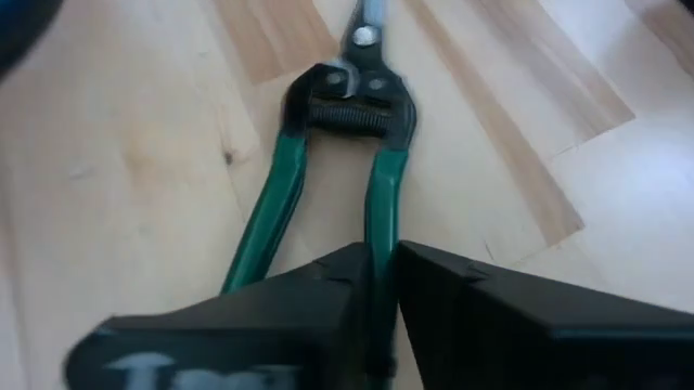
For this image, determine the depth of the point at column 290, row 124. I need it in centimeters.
11.4
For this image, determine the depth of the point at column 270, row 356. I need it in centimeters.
3.5
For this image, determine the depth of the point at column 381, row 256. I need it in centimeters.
9.8
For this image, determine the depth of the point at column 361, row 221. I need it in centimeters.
11.7
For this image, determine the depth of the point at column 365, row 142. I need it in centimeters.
12.3
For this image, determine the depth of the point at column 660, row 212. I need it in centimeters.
12.2
